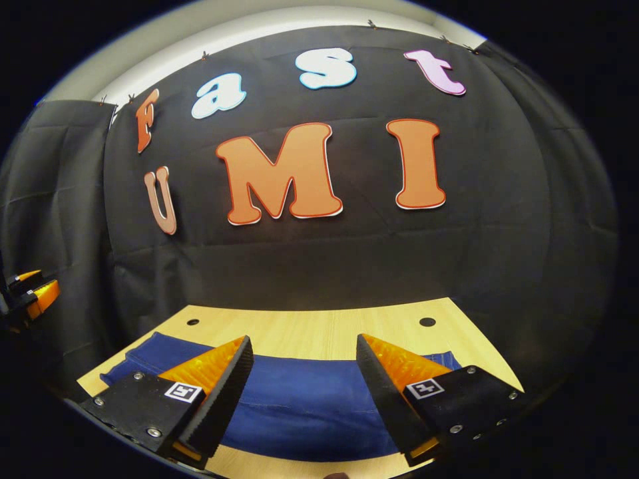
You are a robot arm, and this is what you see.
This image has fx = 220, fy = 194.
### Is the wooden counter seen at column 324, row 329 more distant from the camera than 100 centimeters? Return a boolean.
false

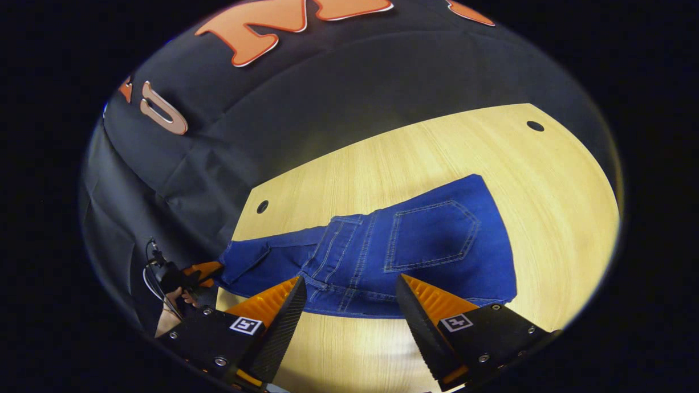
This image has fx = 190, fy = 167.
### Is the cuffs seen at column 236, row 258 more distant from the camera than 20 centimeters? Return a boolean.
true

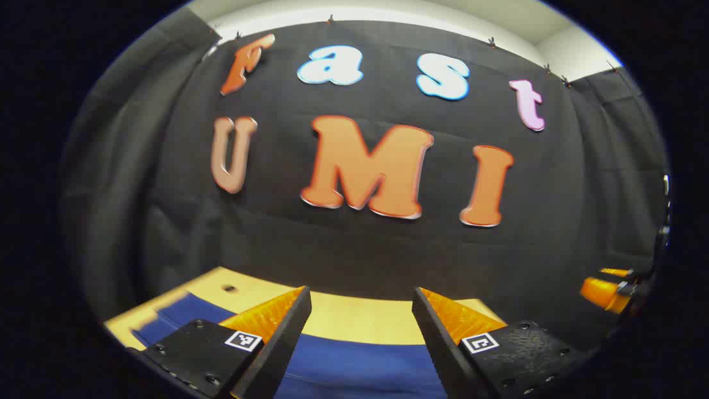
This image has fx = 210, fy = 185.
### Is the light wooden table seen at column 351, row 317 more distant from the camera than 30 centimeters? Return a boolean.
true

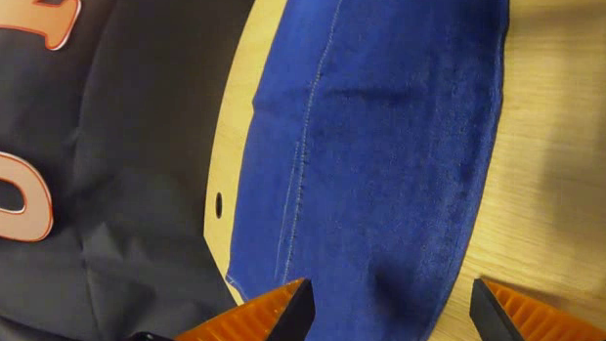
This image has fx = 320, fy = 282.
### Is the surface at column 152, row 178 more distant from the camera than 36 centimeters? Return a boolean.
true

